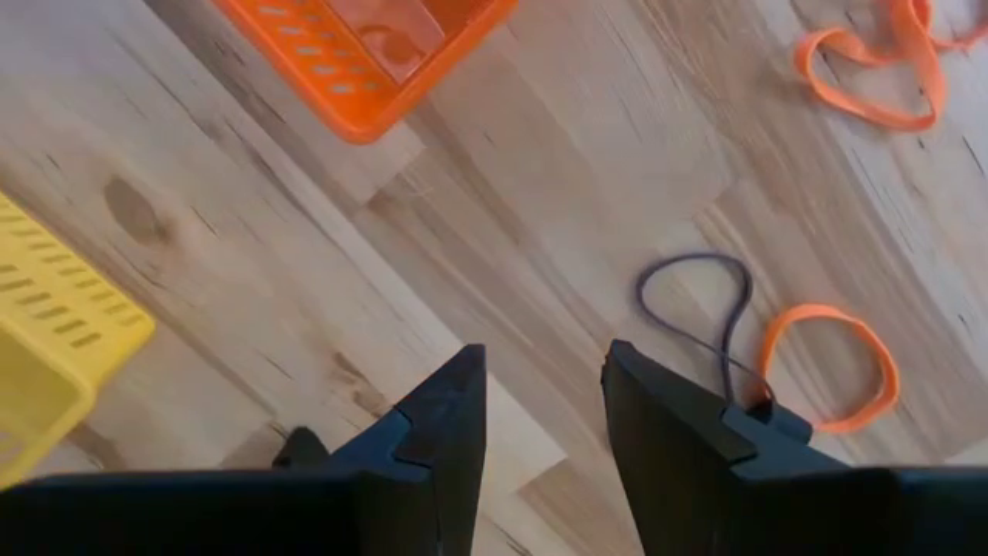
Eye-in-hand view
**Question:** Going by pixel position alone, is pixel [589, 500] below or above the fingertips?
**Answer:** Pixel [589, 500] appears below the fingertips in the 2D image.

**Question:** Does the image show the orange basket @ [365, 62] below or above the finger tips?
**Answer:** The orange basket @ [365, 62] appears above the finger tips in the image.

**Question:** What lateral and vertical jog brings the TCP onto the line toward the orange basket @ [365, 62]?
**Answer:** Getting the TCP in line with the orange basket @ [365, 62] takes 6 centimeters to the left and 7 centimeters up.

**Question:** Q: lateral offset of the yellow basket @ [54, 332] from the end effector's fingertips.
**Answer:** Seen from the wrist camera, the yellow basket @ [54, 332] is offset from the fingertips by 16 centimeters to the left.

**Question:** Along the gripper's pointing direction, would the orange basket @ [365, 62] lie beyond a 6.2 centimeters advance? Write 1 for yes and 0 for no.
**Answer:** 1

